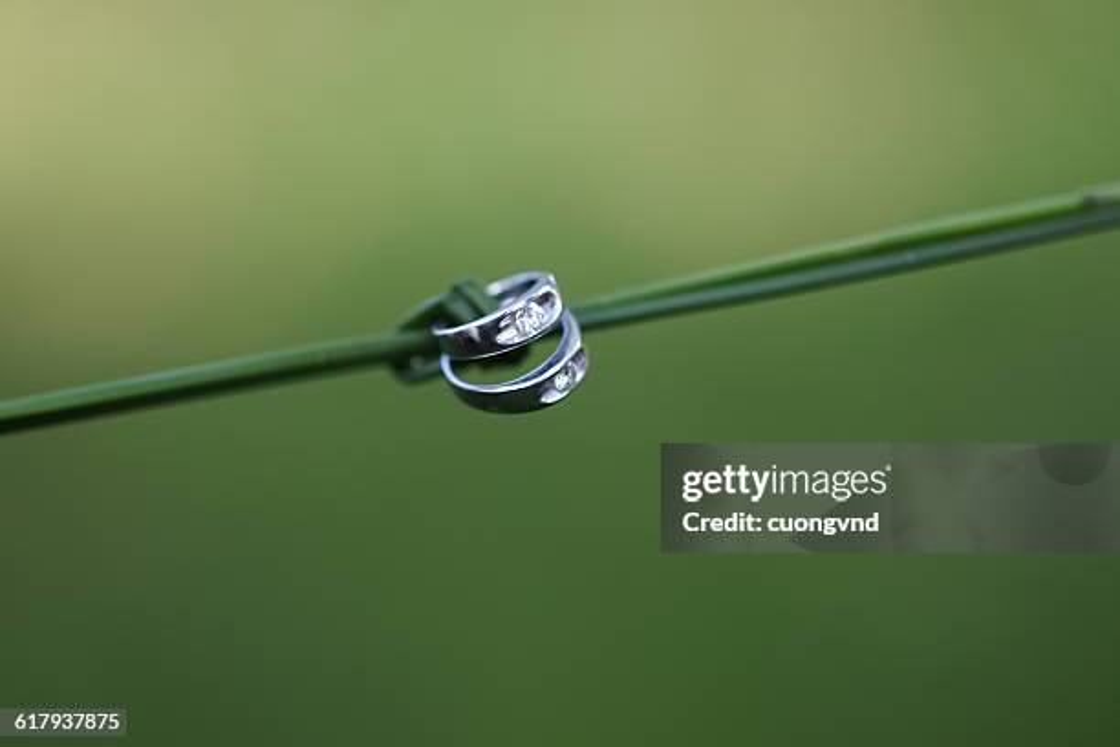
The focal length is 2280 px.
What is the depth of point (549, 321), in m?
0.308
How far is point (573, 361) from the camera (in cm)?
31.2
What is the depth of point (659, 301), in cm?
30.2
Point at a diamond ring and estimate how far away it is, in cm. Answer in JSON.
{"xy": [529, 383], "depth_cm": 30.8}
